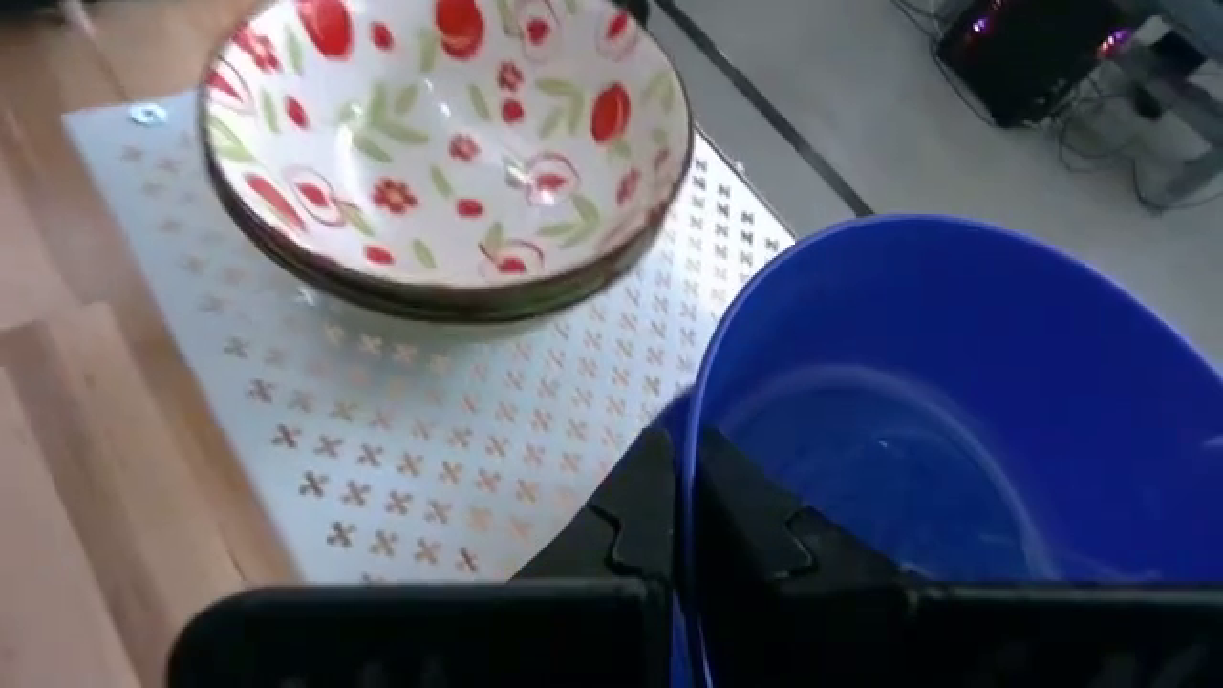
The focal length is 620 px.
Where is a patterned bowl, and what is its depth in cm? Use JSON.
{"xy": [448, 136], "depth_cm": 20.6}
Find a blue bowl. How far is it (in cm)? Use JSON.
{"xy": [944, 381], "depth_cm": 14.6}
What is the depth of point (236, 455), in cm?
16.6
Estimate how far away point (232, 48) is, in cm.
15.4
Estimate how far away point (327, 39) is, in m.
0.176
